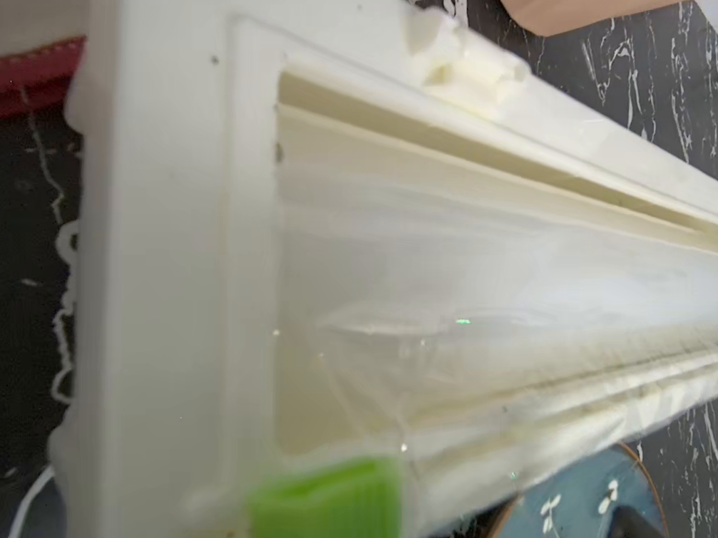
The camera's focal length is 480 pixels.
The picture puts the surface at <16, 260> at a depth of 11.5 cm.
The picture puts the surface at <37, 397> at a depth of 11.6 cm.
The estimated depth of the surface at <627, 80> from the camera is 33.1 cm.
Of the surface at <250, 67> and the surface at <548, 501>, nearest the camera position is the surface at <250, 67>.
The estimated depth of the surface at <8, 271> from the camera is 11.4 cm.
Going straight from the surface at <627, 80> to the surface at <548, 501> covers 28.3 cm.
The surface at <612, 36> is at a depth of 31.7 cm.
